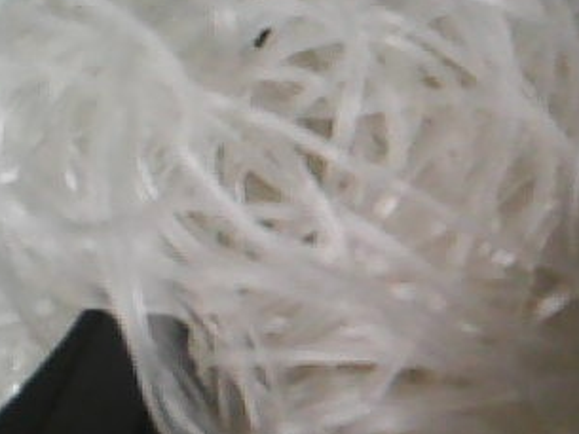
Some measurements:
The distance between the camera and the spot at (x=441, y=40) comes out to 12.2 cm.
The photo places the spot at (x=450, y=415) at a depth of 10.7 cm.
In the real scene, the spot at (x=450, y=415) and the spot at (x=456, y=220) are separated by 2.3 cm, point to point.
The distance between the camera and the spot at (x=456, y=220) comes out to 11.3 cm.
Of the spot at (x=97, y=423) and the spot at (x=524, y=158), the camera is closer to the spot at (x=97, y=423).
The spot at (x=574, y=395) sits 10.9 cm from the camera.
